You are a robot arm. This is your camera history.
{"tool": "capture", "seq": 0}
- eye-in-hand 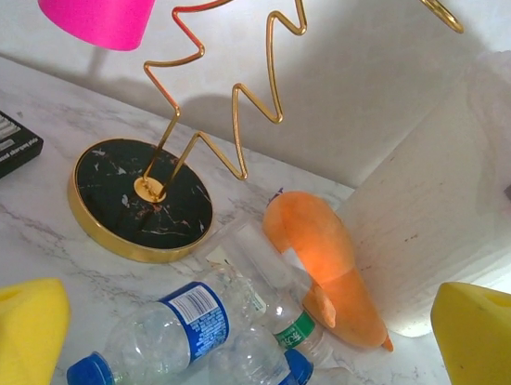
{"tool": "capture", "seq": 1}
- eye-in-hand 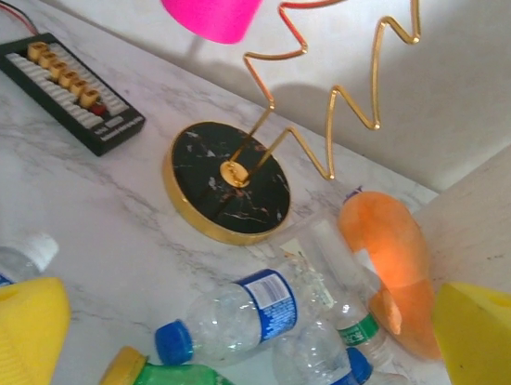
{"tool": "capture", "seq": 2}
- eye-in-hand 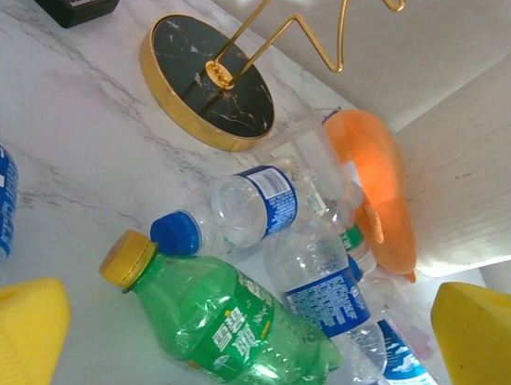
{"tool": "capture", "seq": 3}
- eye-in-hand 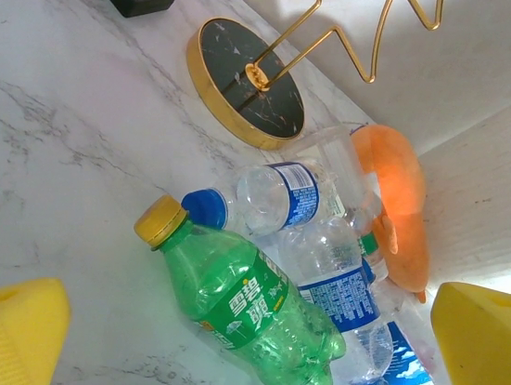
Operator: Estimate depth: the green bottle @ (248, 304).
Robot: 209 mm
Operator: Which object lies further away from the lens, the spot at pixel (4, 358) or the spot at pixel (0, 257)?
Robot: the spot at pixel (0, 257)
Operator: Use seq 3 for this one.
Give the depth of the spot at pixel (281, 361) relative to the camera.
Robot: 222 mm
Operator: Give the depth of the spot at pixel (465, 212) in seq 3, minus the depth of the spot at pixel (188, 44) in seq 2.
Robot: 94 mm
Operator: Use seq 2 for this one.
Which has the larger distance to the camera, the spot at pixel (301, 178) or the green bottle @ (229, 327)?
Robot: the spot at pixel (301, 178)
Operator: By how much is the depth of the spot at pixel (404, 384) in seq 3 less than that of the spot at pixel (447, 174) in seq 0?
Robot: 71 mm
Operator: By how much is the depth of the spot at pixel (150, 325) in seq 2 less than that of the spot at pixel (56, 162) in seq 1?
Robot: 102 mm
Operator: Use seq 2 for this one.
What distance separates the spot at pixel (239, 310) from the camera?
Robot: 196 mm
